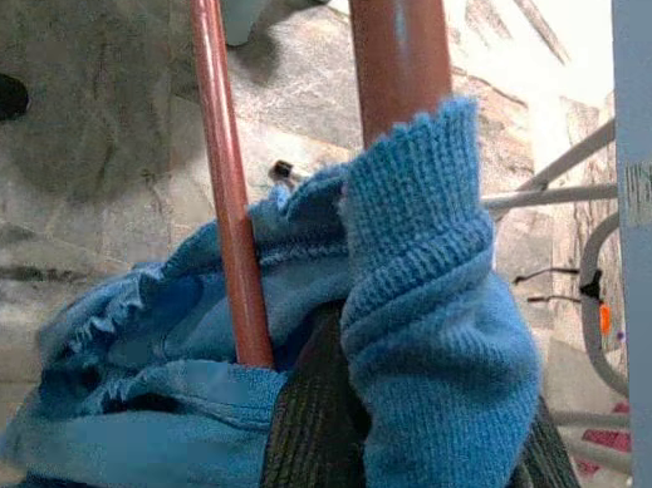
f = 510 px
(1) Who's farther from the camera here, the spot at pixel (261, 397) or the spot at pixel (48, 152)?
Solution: The more distant is the spot at pixel (48, 152).
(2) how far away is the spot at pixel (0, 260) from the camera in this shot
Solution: Close to 73.2 cm.
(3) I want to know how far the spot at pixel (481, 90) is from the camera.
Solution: Estimated at 129.3 cm.
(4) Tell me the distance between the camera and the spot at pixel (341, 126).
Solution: Around 105.9 cm.
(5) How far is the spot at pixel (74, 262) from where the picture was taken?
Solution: That's 77.8 cm.
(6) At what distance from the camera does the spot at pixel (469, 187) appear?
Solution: It's 5.8 cm away.
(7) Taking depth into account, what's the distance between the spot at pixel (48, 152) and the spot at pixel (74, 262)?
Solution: About 17.1 cm, straight-line.
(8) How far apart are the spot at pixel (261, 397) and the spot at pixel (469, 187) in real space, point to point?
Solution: 6.2 cm or so.
